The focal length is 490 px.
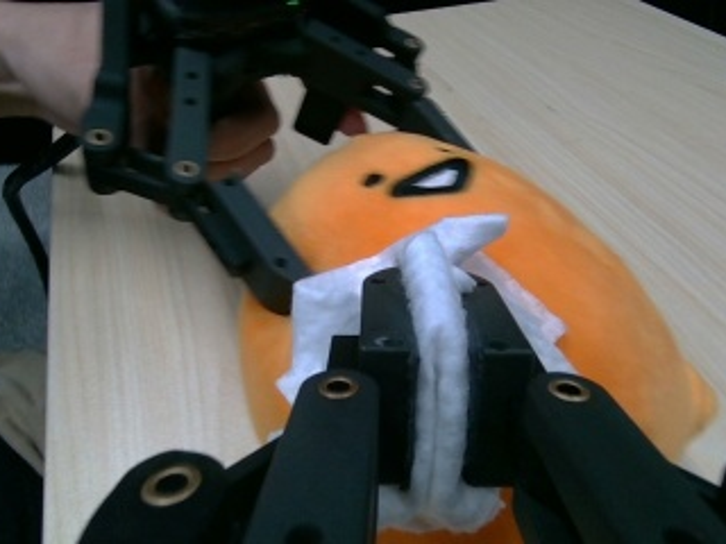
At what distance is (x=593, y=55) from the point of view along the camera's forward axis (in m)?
0.44

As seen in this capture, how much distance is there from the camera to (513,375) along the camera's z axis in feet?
0.24

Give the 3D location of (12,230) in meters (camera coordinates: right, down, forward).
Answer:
(-0.911, -0.109, 1.295)

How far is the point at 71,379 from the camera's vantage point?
0.21m

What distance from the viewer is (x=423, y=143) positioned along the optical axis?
0.16 metres

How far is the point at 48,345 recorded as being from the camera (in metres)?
0.22

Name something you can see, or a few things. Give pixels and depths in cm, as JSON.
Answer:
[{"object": "white wipe", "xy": [436, 298], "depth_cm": 8.4}]

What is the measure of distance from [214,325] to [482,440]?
17.5cm

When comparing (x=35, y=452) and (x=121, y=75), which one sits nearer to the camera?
(x=121, y=75)

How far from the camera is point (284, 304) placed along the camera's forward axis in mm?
128

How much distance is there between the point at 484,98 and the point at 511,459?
35.5cm

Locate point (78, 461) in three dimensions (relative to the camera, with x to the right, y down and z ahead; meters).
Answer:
(-0.105, 0.070, 0.184)

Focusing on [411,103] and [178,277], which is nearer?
[411,103]

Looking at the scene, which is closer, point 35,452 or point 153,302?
point 153,302

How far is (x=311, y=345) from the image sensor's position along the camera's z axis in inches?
4.01

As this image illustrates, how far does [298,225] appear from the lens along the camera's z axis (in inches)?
6.09

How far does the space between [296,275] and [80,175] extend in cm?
25.5

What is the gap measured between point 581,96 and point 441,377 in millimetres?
382
